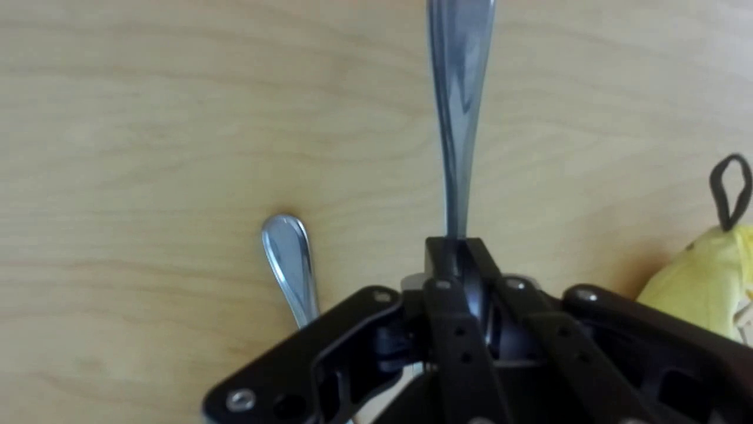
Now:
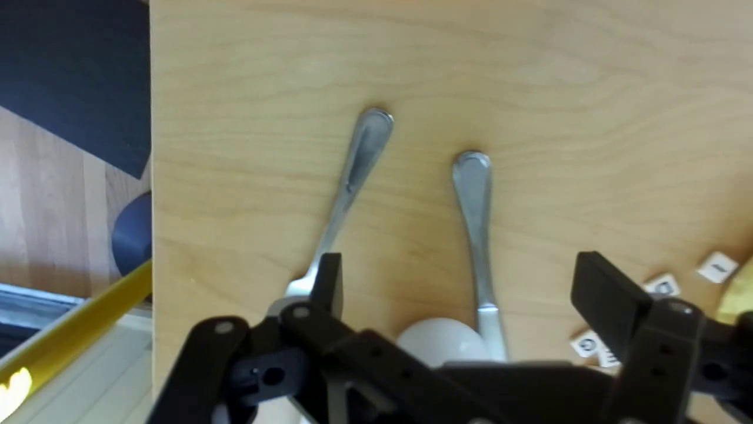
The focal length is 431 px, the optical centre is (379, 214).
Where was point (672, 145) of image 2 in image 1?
[506, 187]
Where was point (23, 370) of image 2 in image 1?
out of view
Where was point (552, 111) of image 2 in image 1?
[365, 161]
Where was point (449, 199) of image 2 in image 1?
[267, 276]
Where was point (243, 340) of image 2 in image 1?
on the gripper
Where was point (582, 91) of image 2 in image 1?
[394, 137]
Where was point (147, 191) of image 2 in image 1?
hidden
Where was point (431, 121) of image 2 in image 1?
[229, 184]
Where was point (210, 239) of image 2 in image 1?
out of view
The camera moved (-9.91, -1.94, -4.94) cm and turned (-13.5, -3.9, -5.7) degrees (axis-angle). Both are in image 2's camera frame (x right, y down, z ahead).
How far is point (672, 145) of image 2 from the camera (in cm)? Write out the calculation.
Match in image 1: (506, 187)
Lens distortion: small
Without the rotation = (506, 187) rotated by (13.5, 3.9, 5.7) degrees = (552, 95)
Disparity in x = 552 - 672 = -120 px
Pixels from centre = 552 - 379 = 173 px
Depth = (focal length * move right - pixels from centre * move ahead) / disparity = (431 * (-9.91) - 173 * (-4.94)) / (-120) = (-4271.21 - (-854.62)) / (-120) = -3416.59 / (-120) = 28.5 cm
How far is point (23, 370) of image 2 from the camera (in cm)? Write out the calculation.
Match in image 1: out of view, so can't triangulate
Depth by eye ≈ 66.4 cm
